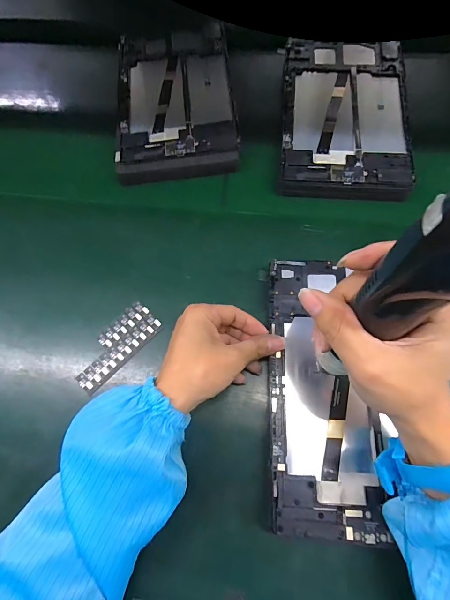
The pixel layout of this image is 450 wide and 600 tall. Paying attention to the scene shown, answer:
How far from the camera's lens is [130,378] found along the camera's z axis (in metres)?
0.34

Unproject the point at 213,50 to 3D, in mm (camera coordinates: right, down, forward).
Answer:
(-15, -340, 457)

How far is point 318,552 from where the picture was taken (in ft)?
0.93

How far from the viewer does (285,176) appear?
382 mm

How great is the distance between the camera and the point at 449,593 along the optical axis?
0.21m

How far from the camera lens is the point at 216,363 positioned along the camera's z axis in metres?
0.28

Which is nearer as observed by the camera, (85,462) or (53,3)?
(85,462)

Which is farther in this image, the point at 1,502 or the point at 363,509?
the point at 1,502

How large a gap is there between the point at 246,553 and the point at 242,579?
0.02 m

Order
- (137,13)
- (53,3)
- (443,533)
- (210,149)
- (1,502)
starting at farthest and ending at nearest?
(137,13) > (53,3) > (210,149) > (1,502) > (443,533)

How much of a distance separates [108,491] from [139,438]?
4.0 centimetres

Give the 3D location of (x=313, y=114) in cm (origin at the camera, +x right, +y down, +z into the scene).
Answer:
(10.8, -22.6, 40.8)

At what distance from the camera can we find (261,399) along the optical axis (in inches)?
12.95

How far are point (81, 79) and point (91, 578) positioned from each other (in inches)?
49.59

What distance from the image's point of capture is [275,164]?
0.42 meters

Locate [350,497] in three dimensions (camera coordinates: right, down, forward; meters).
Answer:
(0.103, 0.161, 0.274)

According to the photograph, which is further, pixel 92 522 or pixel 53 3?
pixel 53 3

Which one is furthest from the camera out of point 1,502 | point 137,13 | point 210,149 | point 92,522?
point 137,13

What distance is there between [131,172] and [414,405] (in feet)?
1.23

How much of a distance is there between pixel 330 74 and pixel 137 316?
1.285ft

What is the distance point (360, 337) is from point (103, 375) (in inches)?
10.23

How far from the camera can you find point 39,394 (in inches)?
13.48

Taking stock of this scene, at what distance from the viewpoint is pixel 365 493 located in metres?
0.27
